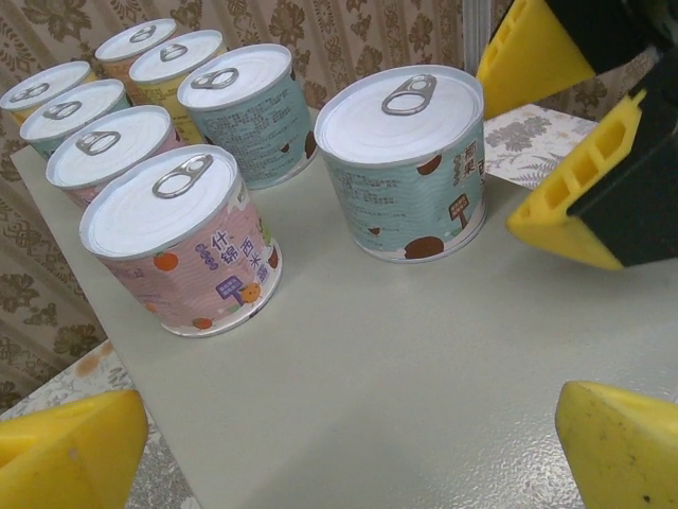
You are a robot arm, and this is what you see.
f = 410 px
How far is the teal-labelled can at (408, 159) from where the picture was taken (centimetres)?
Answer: 15.9
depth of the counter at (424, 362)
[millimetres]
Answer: 168
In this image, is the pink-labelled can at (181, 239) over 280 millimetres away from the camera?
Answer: no
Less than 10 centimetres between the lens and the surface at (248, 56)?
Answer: no
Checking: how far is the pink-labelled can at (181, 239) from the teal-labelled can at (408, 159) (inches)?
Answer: 3.7
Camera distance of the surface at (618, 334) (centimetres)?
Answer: 15.5
